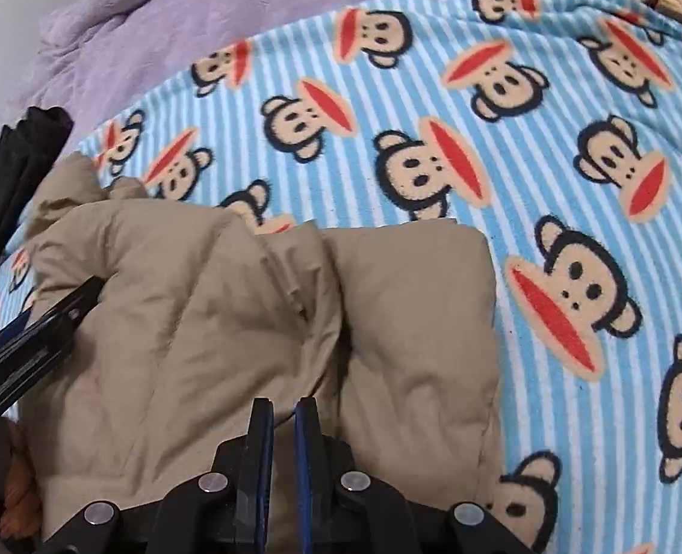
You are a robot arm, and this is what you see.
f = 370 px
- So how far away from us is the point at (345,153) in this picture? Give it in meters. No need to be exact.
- 0.26 meters
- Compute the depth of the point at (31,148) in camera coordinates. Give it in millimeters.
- 377 millimeters
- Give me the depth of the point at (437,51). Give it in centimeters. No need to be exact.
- 26 centimeters
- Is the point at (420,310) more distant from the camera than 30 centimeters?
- no
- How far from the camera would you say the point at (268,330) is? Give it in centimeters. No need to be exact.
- 13 centimeters
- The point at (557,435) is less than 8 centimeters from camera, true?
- no
